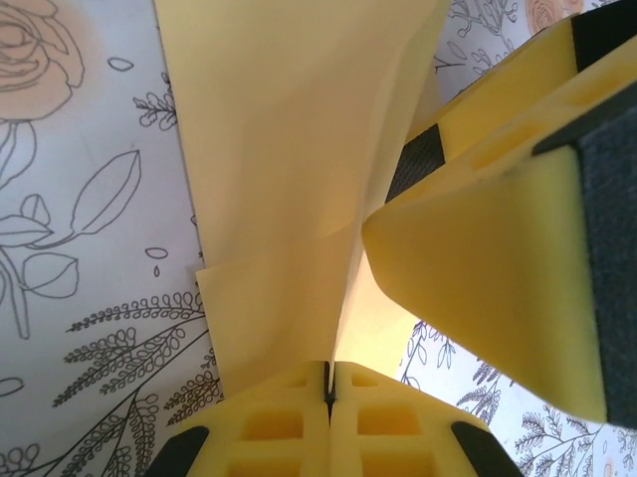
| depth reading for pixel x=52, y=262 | 7.3 centimetres |
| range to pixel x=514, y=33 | 17.2 centimetres |
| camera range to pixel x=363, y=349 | 11.5 centimetres |
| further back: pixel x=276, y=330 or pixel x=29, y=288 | pixel x=276, y=330 |
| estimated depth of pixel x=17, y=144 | 7.0 centimetres |
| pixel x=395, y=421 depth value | 7.2 centimetres |
